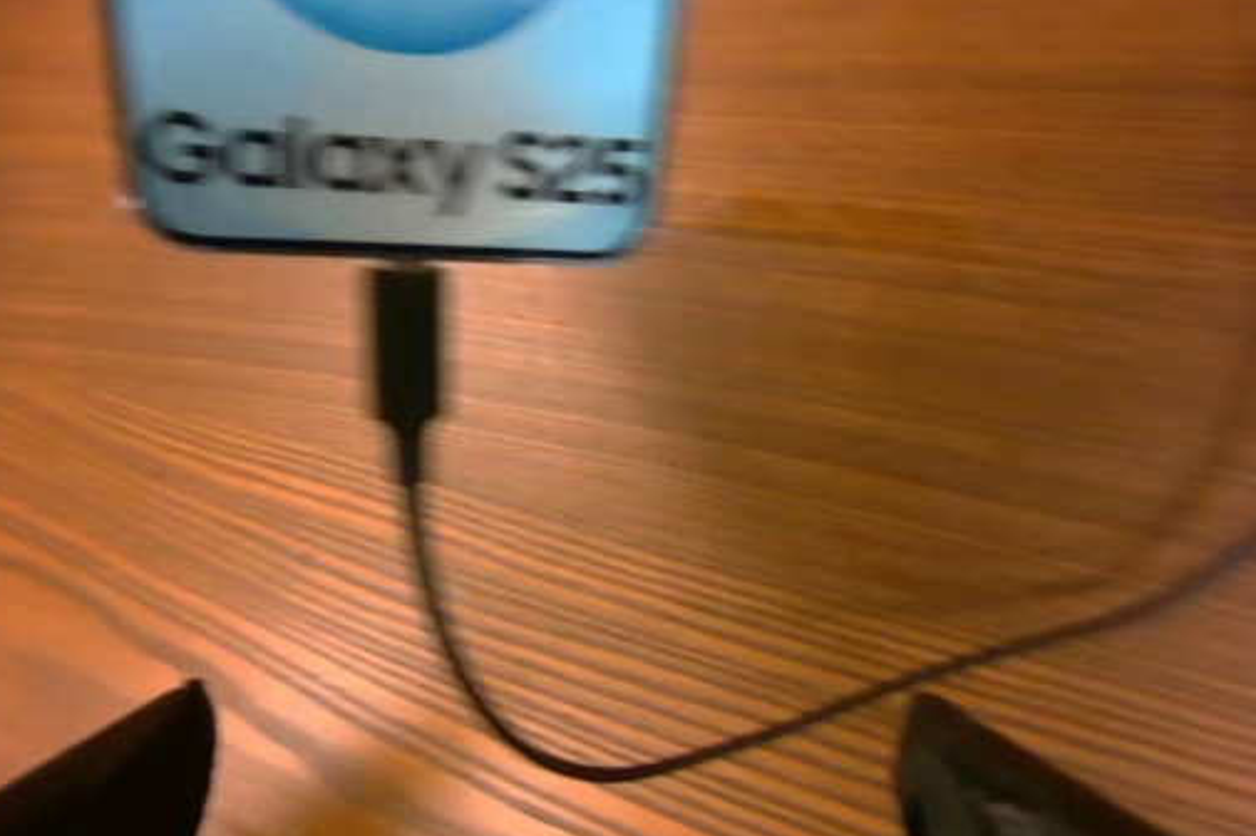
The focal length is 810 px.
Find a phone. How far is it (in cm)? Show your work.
Pixel: (361, 122)
Opposite edges: (120, 125), (663, 125)
Span in the image = 663 − 120 = 543 px
True span ≈ 6.6 cm
Distance from the camera = focal length × true span ÷ span in the image = 810 × 6.6 ÷ 543 = 9.8 cm
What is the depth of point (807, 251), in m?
0.286
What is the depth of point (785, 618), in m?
0.286
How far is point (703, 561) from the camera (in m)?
0.299
